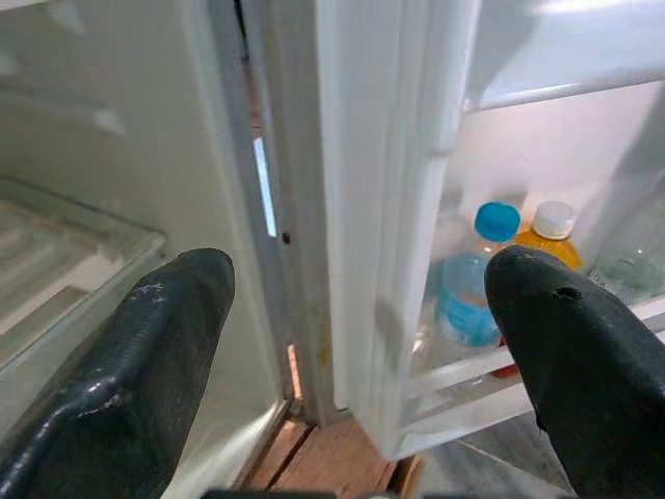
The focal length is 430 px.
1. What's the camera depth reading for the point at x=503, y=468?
658 millimetres
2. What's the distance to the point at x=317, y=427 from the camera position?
507 millimetres
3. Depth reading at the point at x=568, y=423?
72 millimetres
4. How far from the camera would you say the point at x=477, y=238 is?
322 millimetres
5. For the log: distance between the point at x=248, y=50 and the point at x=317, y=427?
433 millimetres
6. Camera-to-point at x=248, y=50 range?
208 millimetres
